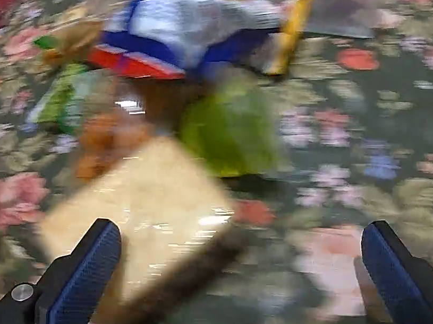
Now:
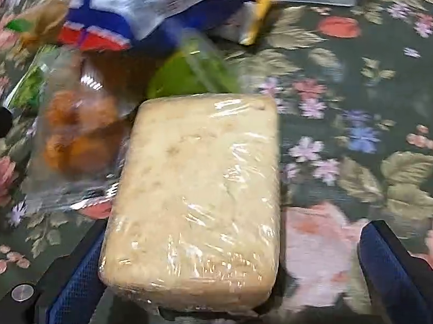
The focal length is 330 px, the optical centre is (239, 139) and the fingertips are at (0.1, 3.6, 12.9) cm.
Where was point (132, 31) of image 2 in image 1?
[175, 59]
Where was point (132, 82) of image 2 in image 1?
[168, 108]
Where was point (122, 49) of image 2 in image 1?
[168, 77]
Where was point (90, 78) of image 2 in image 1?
[134, 103]
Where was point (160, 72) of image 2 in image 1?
[195, 99]
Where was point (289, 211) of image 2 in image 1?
[314, 232]
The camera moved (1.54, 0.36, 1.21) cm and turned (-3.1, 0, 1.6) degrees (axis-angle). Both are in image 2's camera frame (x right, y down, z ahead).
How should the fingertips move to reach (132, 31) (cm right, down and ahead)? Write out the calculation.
Same point in image 1: (175, 59)
Lens distortion: too large to triangulate
Estimated depth ≈ 12.2 cm
Right of the camera ≈ -4.3 cm
Down from the camera ≈ -4.4 cm
Offset = (right, down, depth) − fingertips = (-4.3, -4.4, 12.2) − (0.1, 3.6, 12.9) = (-4.4, -8.0, -0.7) cm
Between the fingers? no
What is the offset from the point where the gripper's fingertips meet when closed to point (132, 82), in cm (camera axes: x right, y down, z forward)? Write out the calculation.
Same point in image 1: (168, 108)
Lens distortion: too large to triangulate
Estimated depth ≈ 14.8 cm
Right of the camera ≈ -5.0 cm
Down from the camera ≈ -2.7 cm
Offset = (right, down, depth) − fingertips = (-5.0, -2.7, 14.8) − (0.1, 3.6, 12.9) = (-5.1, -6.3, 1.9) cm
Between the fingers? no
